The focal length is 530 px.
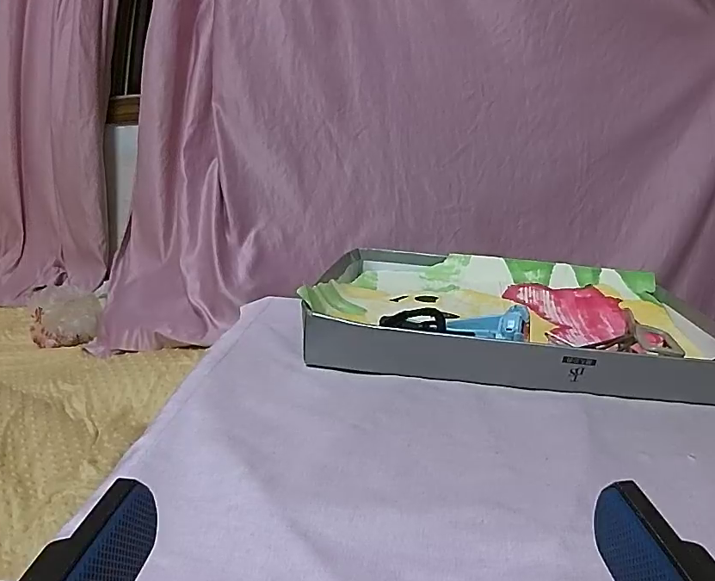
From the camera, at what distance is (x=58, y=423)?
70.8 centimetres

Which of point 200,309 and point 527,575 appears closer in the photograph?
point 527,575

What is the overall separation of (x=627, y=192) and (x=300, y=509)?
117.8cm

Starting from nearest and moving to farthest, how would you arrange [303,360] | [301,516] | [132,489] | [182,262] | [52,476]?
[132,489] → [301,516] → [303,360] → [52,476] → [182,262]

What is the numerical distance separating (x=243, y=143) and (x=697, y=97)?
1.09m

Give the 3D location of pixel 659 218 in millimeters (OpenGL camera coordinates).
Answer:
(712, 185, -1106)

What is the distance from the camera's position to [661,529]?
77 millimetres

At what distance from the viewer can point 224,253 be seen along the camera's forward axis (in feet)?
3.40

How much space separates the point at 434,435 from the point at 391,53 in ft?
3.40

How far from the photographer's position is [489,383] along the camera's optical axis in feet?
1.09

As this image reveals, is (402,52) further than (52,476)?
Yes

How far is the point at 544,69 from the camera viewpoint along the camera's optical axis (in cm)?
109.2

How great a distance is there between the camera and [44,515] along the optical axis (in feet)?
1.65

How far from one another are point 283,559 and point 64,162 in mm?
1500

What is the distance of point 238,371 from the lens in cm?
33.3

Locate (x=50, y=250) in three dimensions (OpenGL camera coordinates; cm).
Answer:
(-97.3, 14.5, -147.9)

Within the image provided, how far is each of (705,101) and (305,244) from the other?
1042 millimetres

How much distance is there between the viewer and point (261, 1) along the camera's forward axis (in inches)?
41.66

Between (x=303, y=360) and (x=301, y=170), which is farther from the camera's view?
(x=301, y=170)

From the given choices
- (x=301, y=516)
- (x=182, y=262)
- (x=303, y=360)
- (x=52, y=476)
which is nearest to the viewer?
(x=301, y=516)

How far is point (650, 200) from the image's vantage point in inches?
43.76

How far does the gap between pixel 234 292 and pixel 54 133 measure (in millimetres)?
879

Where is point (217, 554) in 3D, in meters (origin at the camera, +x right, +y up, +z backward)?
(-0.053, -0.097, -0.175)
